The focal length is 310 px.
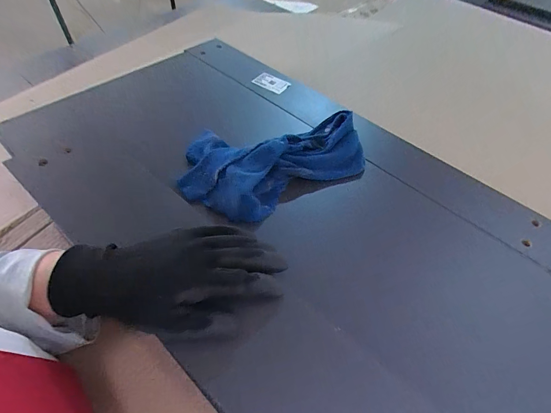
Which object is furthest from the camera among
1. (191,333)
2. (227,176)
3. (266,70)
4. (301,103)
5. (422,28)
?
(422,28)

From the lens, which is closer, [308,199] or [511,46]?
[308,199]

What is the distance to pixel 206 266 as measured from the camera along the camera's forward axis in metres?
0.259

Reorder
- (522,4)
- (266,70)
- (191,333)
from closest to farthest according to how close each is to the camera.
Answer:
(191,333)
(266,70)
(522,4)

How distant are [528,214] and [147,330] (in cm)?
44.6

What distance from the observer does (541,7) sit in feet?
3.800

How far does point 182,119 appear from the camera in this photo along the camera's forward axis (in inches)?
27.37

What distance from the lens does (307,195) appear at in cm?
38.9

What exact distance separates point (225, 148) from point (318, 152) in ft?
0.394

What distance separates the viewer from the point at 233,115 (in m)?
0.654

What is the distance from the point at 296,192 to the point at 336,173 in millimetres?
62

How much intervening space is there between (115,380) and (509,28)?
136.2cm

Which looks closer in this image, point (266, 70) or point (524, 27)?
point (266, 70)

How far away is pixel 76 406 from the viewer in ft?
0.769

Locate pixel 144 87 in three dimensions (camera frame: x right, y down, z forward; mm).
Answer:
(-242, -219, 576)

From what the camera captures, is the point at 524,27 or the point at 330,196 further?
the point at 524,27

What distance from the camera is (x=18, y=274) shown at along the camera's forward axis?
0.251m

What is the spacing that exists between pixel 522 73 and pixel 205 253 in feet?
4.276

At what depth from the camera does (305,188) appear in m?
0.390

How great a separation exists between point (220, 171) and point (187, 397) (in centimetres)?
23.0

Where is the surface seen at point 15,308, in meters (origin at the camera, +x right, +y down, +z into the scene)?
(-0.197, 0.078, 0.237)

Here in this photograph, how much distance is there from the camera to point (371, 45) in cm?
83.0

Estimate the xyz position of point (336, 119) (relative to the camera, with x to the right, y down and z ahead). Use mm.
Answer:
(84, -118, 427)
